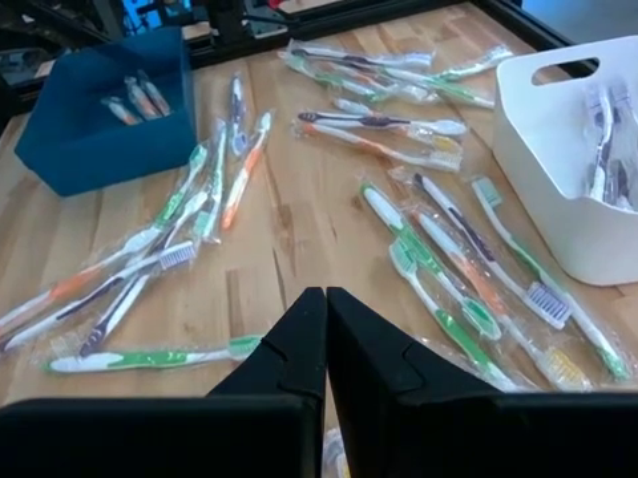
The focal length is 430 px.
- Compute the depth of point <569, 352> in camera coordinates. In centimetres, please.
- 27.6 cm
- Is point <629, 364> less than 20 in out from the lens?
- yes
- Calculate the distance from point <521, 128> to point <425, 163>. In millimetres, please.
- 87 mm
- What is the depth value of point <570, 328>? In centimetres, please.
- 28.6 cm
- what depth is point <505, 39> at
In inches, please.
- 22.0 in
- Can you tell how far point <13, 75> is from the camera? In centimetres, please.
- 64.8 cm
